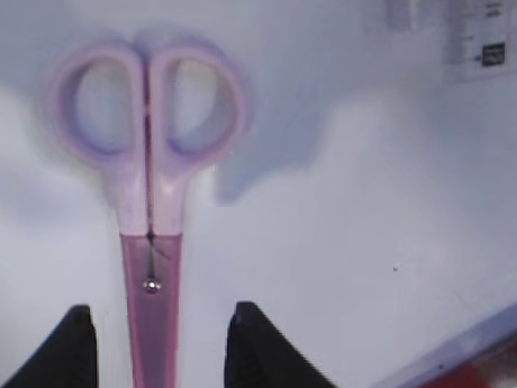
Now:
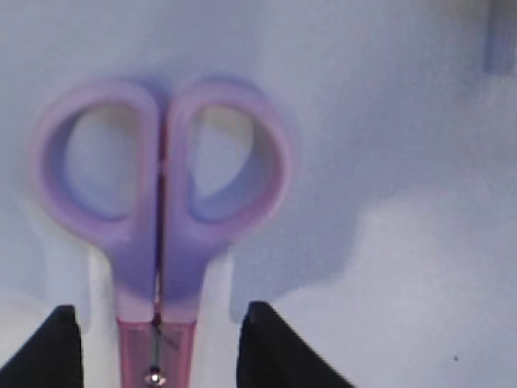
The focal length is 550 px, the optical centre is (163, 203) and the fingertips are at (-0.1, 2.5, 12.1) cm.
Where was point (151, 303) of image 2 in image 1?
[145, 219]
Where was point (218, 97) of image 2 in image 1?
[185, 54]
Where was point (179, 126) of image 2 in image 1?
[157, 77]
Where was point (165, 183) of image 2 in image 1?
[150, 123]
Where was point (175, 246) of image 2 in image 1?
[161, 173]
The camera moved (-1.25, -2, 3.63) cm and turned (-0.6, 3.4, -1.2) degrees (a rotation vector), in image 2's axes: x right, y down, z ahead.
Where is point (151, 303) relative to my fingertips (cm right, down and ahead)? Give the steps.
Same point in image 1: (145, 219)
Lens distortion: small
With the camera's turn undone = (145, 219) rotated by (0.6, -3.4, 1.2) degrees = (112, 213)
Disparity in y = 213 - 303 = -90 px
Pixels from centre = 213 - 203 = 10 px
Depth = (focal length * move down - pixels from centre * move ahead) / disparity = (550 * (-2) - 10 * 3.63) / (-90) = (-1100 - 36.3) / (-90) = -1136.3 / (-90) = 12.6 cm
Right of the camera = (x - centre x) * depth / focal length = (151 - 163) * 12.6 / 550 = -0.3 cm
Down from the camera = (y - centre y) * depth / focal length = (303 - 203) * 12.6 / 550 = 2.3 cm
Offset = (right, down, depth) - fingertips = (-0.3, 2.3, 12.6) - (-0.1, 2.5, 12.1) = (-0.2, -0.2, 0.5) cm
Between the fingers? maybe
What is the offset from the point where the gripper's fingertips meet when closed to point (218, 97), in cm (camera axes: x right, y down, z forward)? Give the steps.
Same point in image 1: (185, 54)
Lens distortion: small
With the camera's turn undone = (185, 54) rotated by (0.6, -3.4, 1.2) degrees = (156, 48)
Disparity in x = 156 - 218 = -62 px
Pixels from centre = 156 - 163 = -7 px
Depth = (focal length * move right - pixels from centre * move ahead) / disparity = (550 * (-1.25) - (-7) * 3.63) / (-62) = (-687.5 - (-25.41)) / (-62) = -662.09 / (-62) = 10.7 cm
Right of the camera = (x - centre x) * depth / focal length = (218 - 163) * 10.7 / 550 = 1.1 cm
Down from the camera = (y - centre y) * depth / focal length = (97 - 203) * 10.7 / 550 = -2.1 cm
Offset = (right, down, depth) - fingertips = (1.1, -2.1, 10.7) - (-0.1, 2.5, 12.1) = (1.2, -4.6, -1.4) cm
Between the fingers? no
